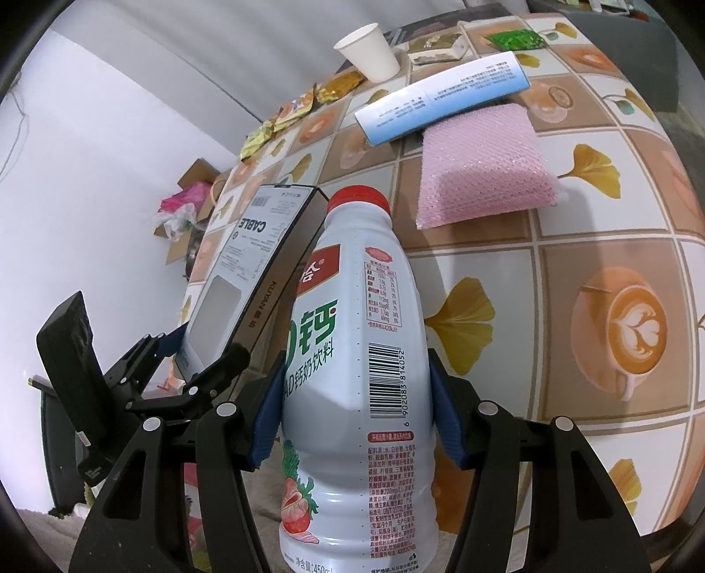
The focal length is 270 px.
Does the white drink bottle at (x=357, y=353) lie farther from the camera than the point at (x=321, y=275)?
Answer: no
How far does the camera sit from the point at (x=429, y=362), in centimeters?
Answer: 10.2
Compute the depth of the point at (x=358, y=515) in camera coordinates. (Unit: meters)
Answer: 0.062
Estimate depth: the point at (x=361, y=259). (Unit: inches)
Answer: 4.4
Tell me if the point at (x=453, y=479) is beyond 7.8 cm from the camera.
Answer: yes
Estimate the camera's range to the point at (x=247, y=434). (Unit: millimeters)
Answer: 66
